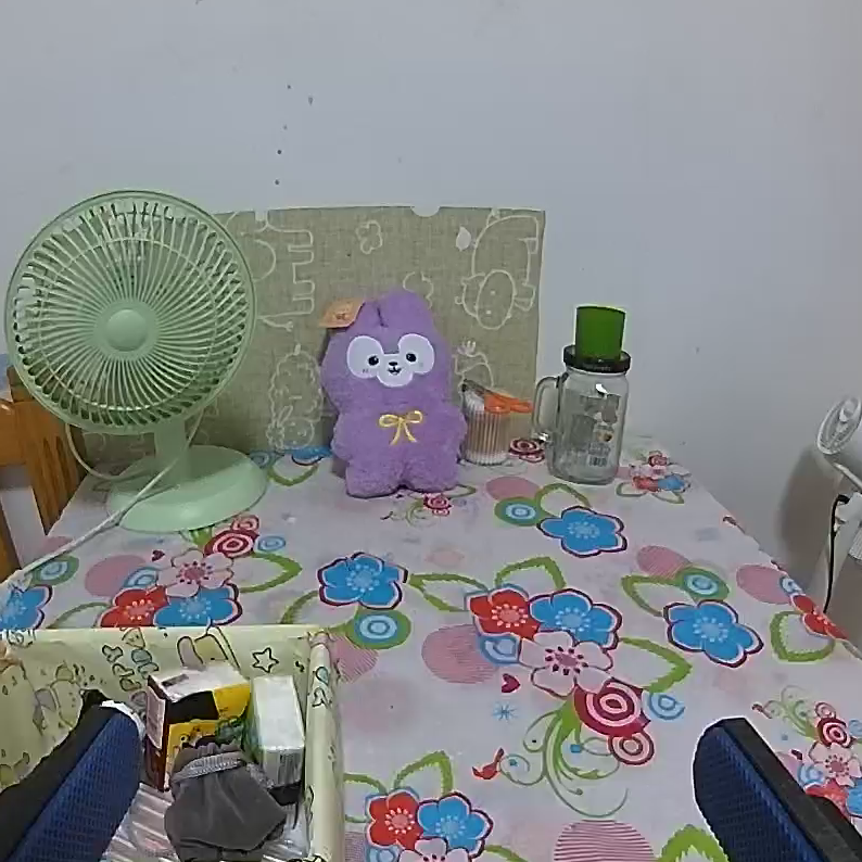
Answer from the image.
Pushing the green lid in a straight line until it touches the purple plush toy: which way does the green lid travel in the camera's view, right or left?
Left
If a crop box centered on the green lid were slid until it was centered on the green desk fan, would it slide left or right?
Left
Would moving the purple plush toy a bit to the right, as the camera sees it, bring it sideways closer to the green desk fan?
No
